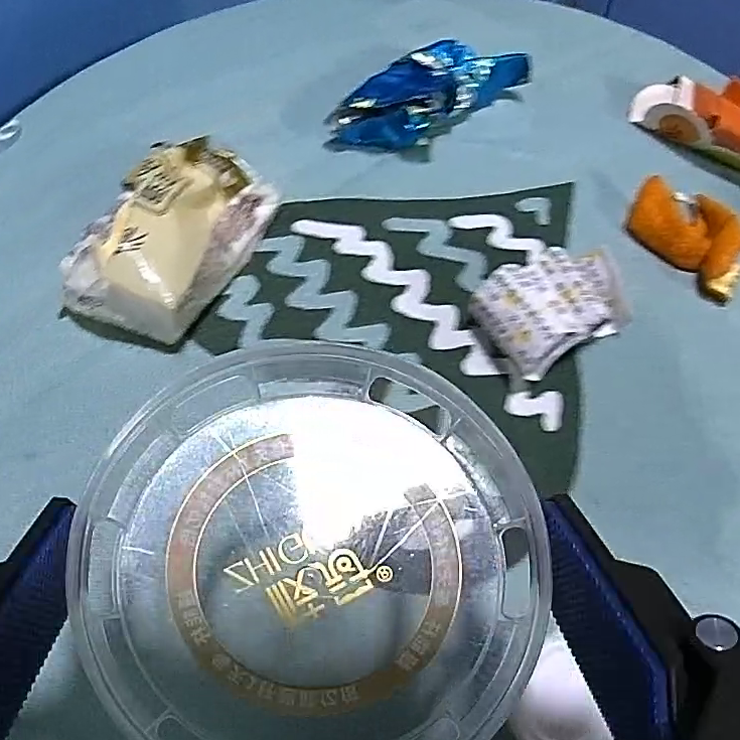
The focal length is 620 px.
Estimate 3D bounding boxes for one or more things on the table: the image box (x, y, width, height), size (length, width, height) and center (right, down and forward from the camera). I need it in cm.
1. beige food package: [61, 137, 219, 207], [7.1, 4.8, 3.4], [-6.4, -4.3, 18.9] cm

